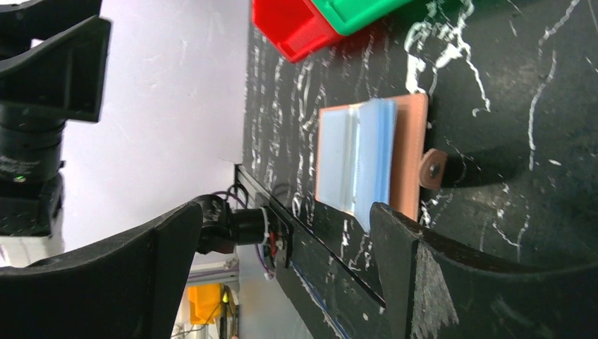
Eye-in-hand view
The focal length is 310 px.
Tell me how far into the scene the card holder at pixel [359, 152] sits, measured from the camera. In centimetres, please. Number only.
25.5
Depth estimate for the spot at [16, 144], please. In centimetres, please. Number only.
29.0
At what distance from the camera does the spot at [413, 168] appear? In centimetres, please. Number only.
20.9
Which is more close to camera, the spot at [330, 89] or the spot at [180, 280]?
spot at [180, 280]
Need the farther of the spot at [216, 225] and the spot at [349, 229] from the camera.
spot at [216, 225]
Distance, the card holder at pixel [359, 152] to the spot at [180, 280]? In centimetres, please. Number only.
17.6
In this image, is the spot at [300, 162] over 24 cm away from the camera? Return a boolean.
true
